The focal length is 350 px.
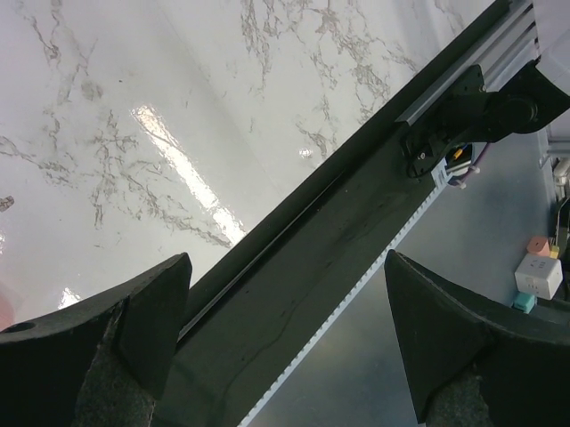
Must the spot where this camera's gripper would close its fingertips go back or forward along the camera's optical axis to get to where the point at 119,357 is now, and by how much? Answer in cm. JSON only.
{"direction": "back", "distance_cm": 6.3}

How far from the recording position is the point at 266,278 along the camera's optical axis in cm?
35.1

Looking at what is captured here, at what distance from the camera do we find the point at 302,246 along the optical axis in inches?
14.62

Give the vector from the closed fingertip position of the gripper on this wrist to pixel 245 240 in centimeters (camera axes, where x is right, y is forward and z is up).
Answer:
(-4.1, 18.5, -0.6)

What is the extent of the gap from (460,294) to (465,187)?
1.674ft

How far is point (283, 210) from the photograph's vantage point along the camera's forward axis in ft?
1.167

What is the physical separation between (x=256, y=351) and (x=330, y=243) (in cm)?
13.9

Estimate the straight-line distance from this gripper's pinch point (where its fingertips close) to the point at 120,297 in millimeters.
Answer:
71

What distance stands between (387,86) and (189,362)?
36.8 centimetres

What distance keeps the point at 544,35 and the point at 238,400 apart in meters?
0.757

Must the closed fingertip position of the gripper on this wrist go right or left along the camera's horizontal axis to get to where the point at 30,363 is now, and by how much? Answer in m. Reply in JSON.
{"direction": "left", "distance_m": 0.041}

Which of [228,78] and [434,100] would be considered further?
[434,100]

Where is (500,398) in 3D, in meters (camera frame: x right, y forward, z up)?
(0.041, 0.067, -0.036)

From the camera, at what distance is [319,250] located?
0.385 m

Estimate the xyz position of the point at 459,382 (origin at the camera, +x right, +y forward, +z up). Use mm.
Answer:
(41, 83, -40)

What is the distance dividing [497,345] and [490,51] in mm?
606

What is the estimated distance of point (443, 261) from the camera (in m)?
0.541

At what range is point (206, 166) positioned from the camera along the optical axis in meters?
0.299

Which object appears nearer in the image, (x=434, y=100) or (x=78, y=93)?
(x=78, y=93)

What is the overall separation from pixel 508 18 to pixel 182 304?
0.676 metres

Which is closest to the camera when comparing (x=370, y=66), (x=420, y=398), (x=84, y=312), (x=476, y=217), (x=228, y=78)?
(x=84, y=312)

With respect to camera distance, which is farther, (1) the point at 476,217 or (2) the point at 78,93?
(1) the point at 476,217

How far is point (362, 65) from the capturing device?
386 millimetres

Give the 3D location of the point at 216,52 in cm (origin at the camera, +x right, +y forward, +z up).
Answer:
(-6.1, 28.9, 13.5)

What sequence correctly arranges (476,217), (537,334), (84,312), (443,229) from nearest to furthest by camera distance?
(537,334)
(84,312)
(443,229)
(476,217)

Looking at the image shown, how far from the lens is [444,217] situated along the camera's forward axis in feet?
1.721

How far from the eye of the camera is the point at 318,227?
0.381 meters
